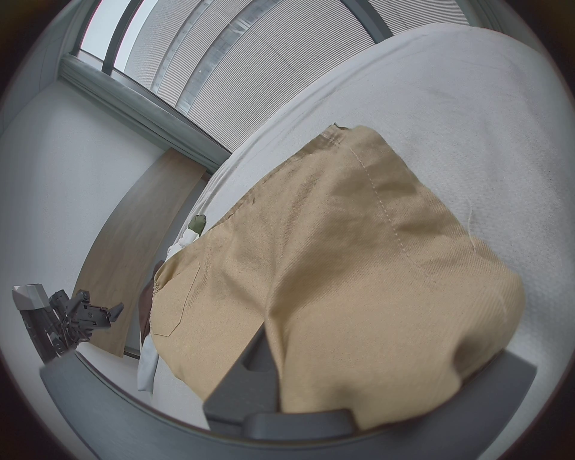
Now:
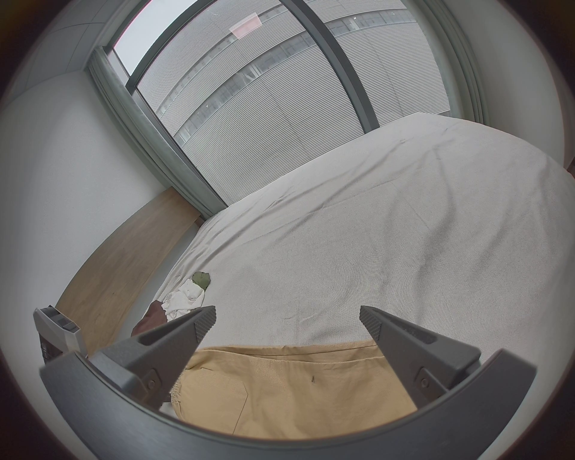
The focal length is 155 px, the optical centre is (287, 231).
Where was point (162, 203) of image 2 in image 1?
[163, 165]
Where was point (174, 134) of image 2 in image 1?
[162, 93]
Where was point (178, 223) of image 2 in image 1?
[183, 182]
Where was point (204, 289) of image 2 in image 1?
[198, 233]
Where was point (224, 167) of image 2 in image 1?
[220, 111]
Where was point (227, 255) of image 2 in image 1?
[223, 190]
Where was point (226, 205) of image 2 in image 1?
[230, 152]
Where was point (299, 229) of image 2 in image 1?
[303, 123]
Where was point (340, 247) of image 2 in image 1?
[368, 108]
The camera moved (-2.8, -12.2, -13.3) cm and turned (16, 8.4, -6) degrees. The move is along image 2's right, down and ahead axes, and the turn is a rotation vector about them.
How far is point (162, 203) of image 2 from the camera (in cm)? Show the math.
In image 1: (163, 165)
Lens distortion: too large to triangulate
Depth by eye ≈ 106.8 cm
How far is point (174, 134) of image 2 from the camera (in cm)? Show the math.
In image 1: (162, 93)
Lens distortion: too large to triangulate
Depth by eye ≈ 102.2 cm
